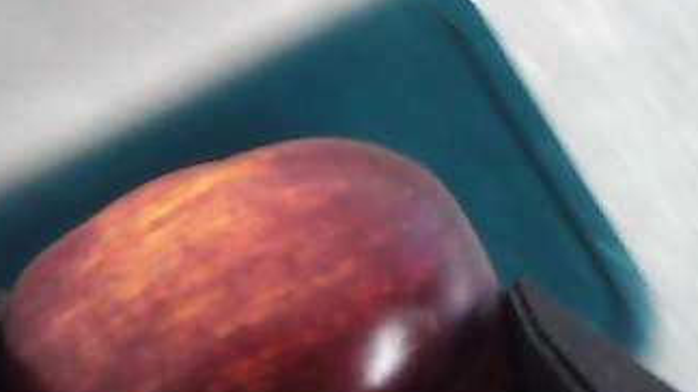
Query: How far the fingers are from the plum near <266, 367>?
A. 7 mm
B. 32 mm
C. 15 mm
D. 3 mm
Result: B.
